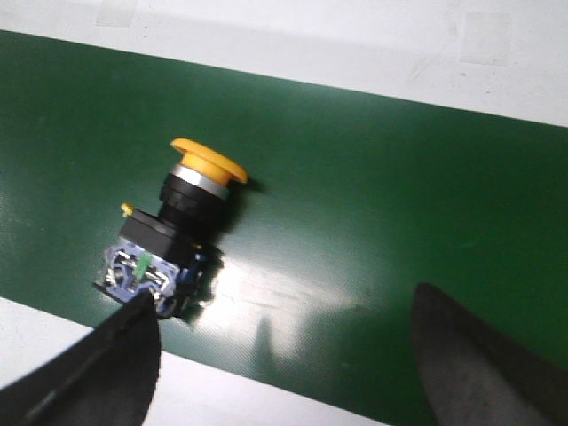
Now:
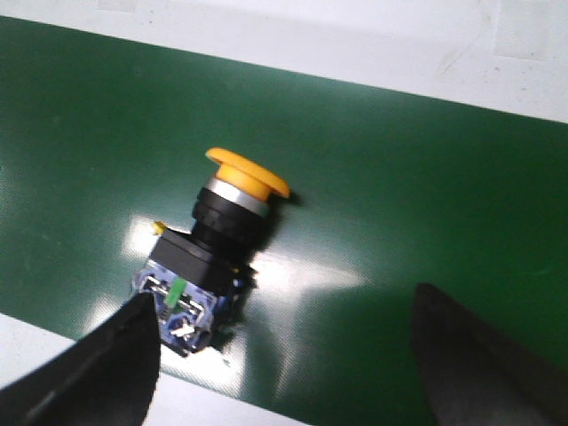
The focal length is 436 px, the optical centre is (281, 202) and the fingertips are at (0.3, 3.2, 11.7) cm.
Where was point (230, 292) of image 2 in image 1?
[193, 266]
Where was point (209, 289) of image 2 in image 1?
[173, 261]
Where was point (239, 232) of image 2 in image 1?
[200, 211]
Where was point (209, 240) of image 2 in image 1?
[173, 219]
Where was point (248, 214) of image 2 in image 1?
[209, 196]
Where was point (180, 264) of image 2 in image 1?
[147, 239]
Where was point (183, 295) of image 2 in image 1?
[149, 267]
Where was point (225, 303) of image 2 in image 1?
[190, 276]
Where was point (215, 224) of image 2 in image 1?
[178, 204]
